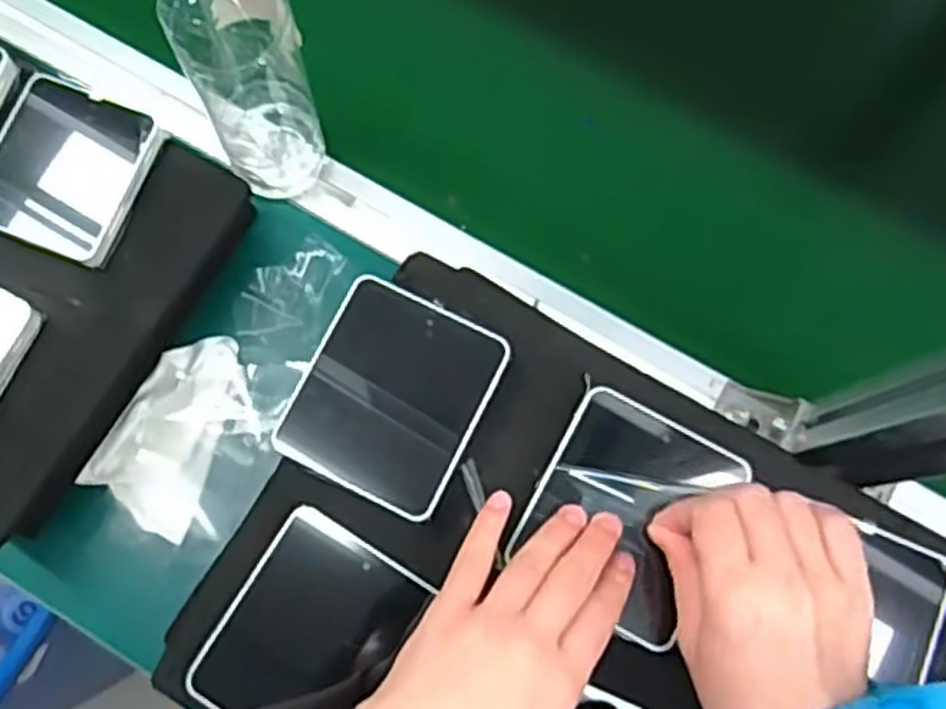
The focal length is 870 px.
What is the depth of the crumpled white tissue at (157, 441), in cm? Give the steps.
Endpoints: (238, 344), (124, 508)
True size ≈ 12.5 cm
Size in pixels = √((238 - 124)² + (508 - 344)²) = 200 px
Depth = focal length · true size / size in pixels = 870 · 12.5 / 200 = 54.4 cm
